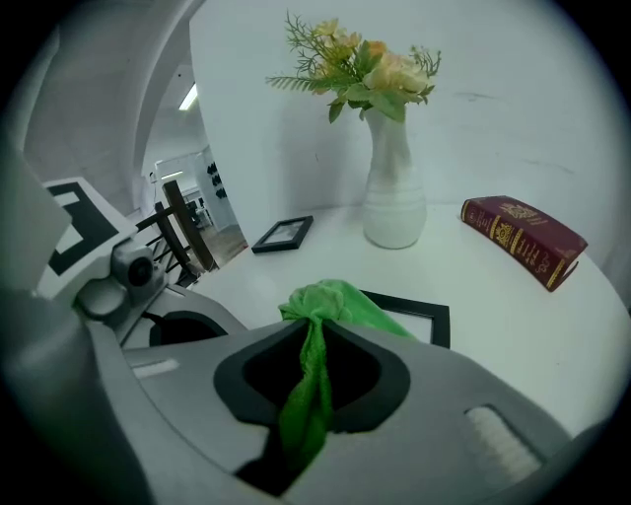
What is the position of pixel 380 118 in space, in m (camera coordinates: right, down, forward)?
(0.079, -0.159, 0.138)

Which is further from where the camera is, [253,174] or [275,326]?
[253,174]

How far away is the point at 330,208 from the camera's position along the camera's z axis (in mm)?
475

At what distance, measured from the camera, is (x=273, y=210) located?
0.601 meters

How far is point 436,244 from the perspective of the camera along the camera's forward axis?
0.200 meters

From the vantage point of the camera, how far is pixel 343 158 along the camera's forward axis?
1.260 ft

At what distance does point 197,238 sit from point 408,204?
2.109 metres

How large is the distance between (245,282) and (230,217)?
14.537 ft

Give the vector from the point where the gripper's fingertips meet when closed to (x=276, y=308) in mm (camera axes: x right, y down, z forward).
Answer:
(-42, 22, 70)

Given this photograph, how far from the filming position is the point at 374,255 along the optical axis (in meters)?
0.218

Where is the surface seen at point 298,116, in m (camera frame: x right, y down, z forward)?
(-0.051, -0.400, 0.362)

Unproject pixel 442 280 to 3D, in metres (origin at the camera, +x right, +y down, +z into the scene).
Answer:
(0.152, 0.038, 0.145)

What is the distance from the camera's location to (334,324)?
0.095m

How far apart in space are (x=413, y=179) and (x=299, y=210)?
1.399 feet

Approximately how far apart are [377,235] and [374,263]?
0.048m

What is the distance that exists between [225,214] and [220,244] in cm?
129.4

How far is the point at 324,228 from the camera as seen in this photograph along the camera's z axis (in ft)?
1.141

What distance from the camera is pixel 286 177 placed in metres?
0.493

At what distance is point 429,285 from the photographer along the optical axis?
0.478 ft

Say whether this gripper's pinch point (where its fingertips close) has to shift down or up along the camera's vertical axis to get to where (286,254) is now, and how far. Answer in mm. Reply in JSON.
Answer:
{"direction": "up", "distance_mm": 41}

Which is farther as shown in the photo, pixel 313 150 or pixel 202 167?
pixel 202 167

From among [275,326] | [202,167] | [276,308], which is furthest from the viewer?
[202,167]

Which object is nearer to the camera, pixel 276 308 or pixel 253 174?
pixel 276 308

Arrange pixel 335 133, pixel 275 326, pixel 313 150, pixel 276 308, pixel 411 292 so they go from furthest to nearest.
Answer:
pixel 313 150
pixel 335 133
pixel 276 308
pixel 411 292
pixel 275 326

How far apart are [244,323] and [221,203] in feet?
15.334

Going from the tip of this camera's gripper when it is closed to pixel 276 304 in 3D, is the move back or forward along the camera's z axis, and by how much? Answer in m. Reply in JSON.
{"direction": "forward", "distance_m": 0.075}

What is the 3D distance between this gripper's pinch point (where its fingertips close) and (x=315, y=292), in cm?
2.4
